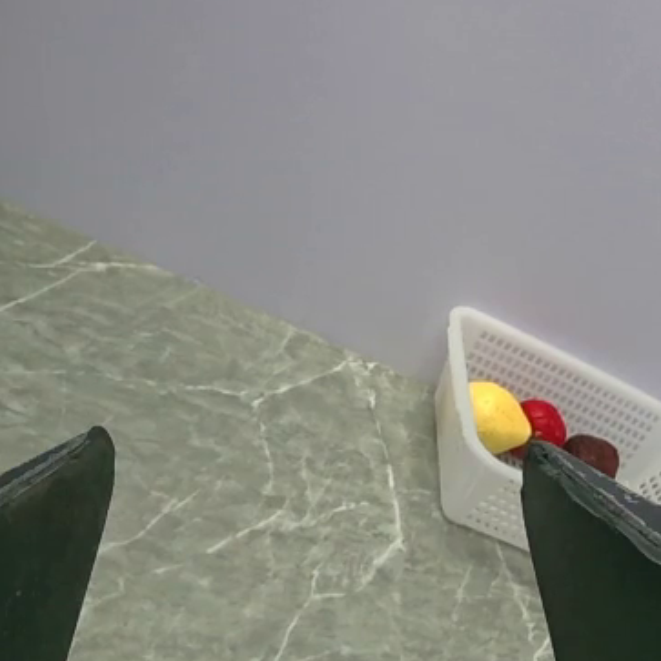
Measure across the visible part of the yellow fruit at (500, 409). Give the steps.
True size ≈ 6.9 cm
Edge pixels: (496, 384), (507, 450)
Size in pixels = sqrt((507 - 496)^2 + (450 - 384)^2) = 67 px
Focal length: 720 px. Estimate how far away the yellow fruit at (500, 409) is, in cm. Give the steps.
Distance from the camera = focal length * true size / size in pixels = 720 * 6.9 / 67 = 74.1 cm
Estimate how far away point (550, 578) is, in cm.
12.6
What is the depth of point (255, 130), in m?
0.684
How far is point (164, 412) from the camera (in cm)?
60.0
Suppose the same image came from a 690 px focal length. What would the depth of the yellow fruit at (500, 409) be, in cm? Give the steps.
Distance from the camera = focal length * true size / size in pixels = 690 * 6.9 / 67 = 71.1 cm
